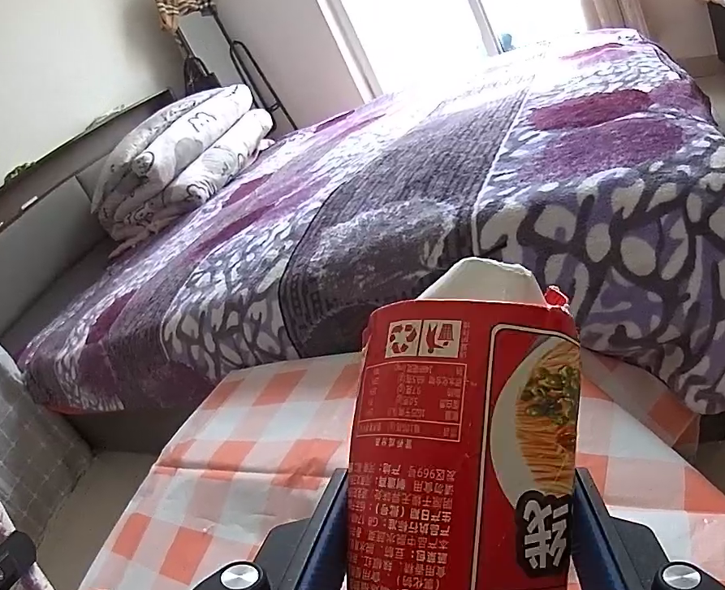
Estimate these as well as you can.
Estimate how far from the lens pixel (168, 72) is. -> Around 2.37 m
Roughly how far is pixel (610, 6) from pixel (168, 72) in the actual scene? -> Around 2.16 m
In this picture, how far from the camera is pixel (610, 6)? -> Around 1.72 m
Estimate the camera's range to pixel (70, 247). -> Around 1.77 m
